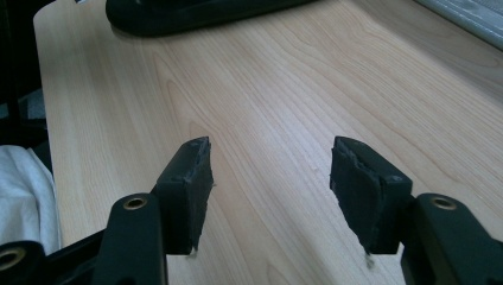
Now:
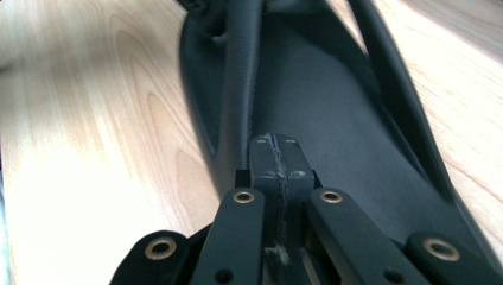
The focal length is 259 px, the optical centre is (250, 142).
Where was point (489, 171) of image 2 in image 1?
[418, 134]
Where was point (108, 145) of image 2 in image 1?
[135, 118]
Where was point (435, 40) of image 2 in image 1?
[389, 44]
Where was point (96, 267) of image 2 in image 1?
hidden
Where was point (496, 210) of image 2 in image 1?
[420, 160]
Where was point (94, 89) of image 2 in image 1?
[123, 77]
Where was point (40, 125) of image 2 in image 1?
[79, 104]
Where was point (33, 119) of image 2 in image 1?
[73, 99]
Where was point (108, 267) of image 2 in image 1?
hidden
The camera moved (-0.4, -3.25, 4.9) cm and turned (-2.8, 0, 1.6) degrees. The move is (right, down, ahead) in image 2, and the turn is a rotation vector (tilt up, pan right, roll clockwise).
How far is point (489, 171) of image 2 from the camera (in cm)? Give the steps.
Match in image 1: (418, 134)
Lens distortion: small
Corrected for the turn = (418, 134) rotated by (2.8, 0, -1.6) degrees = (418, 117)
Shift in x = 418 - 489 = -71 px
Pixels from centre = 418 - 250 = 168 px
Depth = (focal length * move right - pixels from centre * move ahead) / shift = (259 * (-0.4) - 168 * 4.9) / (-71) = (-103.6 - 823.2) / (-71) = -926.8 / (-71) = 13.1 cm
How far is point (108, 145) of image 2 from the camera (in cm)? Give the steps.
Match in image 1: (135, 118)
Lens distortion: small
Corrected for the turn = (135, 118) rotated by (2.8, 0, -1.6) degrees = (134, 108)
Shift in y = 108 - 145 = -37 px
Pixels from centre = 108 - 142 = -34 px
Depth = (focal length * move down - pixels from centre * move ahead) / shift = (259 * (-3.25) - (-34) * 4.9) / (-37) = (-841.75 - (-166.6)) / (-37) = -675.15 / (-37) = 18.2 cm
